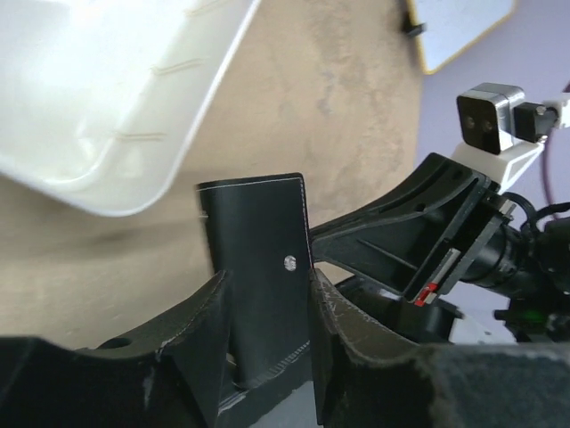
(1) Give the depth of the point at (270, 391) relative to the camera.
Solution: 40.9 cm
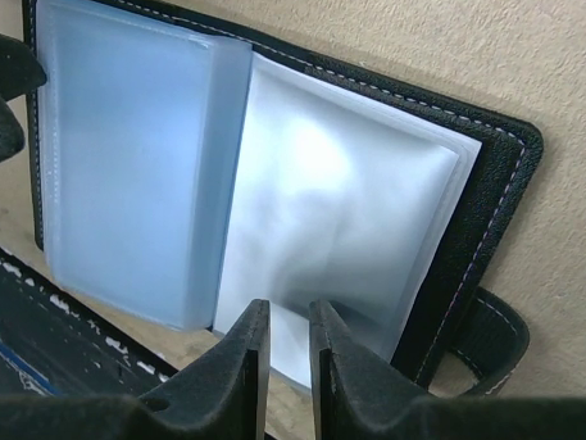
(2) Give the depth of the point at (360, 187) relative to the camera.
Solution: 12.6 cm
